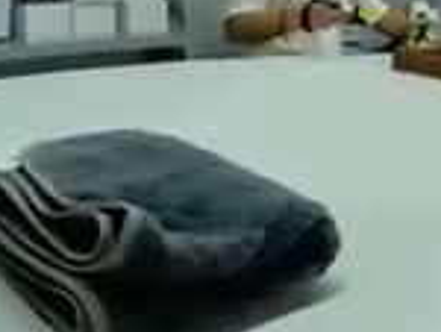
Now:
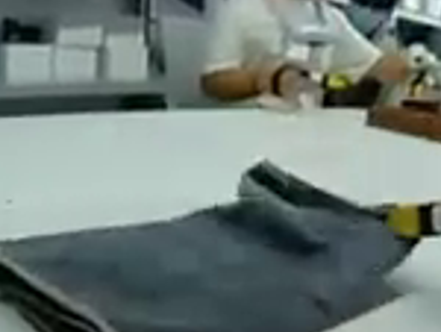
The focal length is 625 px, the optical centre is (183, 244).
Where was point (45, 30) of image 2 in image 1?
out of view
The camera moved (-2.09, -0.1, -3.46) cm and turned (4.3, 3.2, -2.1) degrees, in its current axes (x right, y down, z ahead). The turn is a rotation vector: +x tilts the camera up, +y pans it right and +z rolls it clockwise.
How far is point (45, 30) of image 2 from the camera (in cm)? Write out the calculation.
Same point in image 1: out of view, so can't triangulate
Estimated depth ≈ 296.5 cm
